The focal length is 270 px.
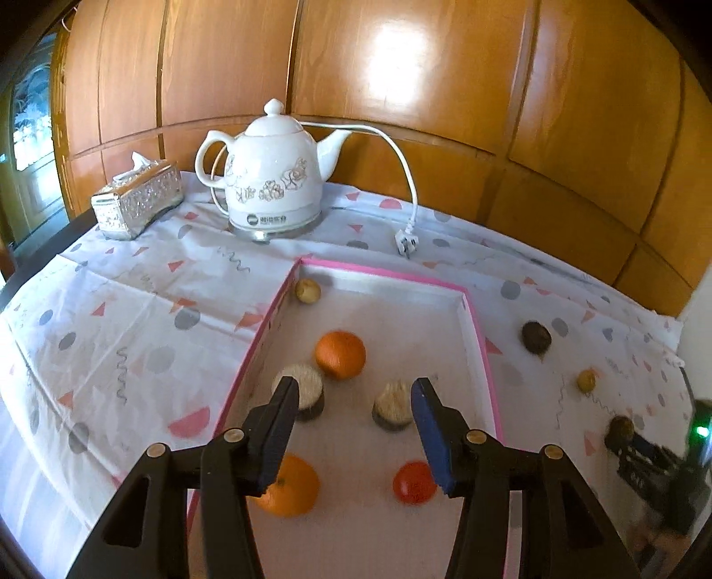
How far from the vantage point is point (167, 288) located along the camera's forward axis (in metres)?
0.27

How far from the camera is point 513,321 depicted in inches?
11.85

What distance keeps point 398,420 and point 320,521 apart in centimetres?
8.5

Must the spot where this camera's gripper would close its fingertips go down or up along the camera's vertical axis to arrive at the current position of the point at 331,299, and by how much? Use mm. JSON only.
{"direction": "up", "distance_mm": 46}

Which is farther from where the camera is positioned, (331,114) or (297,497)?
(331,114)

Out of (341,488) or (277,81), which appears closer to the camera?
(341,488)

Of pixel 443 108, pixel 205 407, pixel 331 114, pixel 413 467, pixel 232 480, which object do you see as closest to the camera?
pixel 232 480

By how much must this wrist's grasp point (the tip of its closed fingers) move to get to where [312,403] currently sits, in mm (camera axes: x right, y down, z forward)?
(-26, 25, 37)

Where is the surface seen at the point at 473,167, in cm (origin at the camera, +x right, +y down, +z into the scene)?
(20.5, -24.2, 38.8)

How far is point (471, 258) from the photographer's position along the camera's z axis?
1.281ft

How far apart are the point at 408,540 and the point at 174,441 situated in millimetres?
176

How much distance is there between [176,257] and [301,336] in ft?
0.76

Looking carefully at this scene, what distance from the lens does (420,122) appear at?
360 mm

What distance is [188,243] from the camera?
0.34 meters

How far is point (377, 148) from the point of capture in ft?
1.34

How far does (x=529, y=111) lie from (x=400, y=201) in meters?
0.29

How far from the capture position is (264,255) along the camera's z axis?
32.0cm

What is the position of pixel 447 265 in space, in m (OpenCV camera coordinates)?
(0.125, -0.059, 0.346)

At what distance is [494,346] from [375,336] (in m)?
0.13

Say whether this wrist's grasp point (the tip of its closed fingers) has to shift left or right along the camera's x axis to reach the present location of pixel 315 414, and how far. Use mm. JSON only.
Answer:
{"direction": "left", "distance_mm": 26}

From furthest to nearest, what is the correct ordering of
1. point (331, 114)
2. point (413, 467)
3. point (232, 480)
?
point (331, 114), point (413, 467), point (232, 480)

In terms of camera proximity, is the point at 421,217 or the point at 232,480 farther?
the point at 421,217

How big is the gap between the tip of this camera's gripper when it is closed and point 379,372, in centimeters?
9.7

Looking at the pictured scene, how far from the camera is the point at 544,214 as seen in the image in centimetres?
39.0

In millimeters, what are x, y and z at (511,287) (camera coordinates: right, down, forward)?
(217, -30, 330)

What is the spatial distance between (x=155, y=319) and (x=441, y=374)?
0.946ft

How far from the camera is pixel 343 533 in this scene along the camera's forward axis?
0.13 m
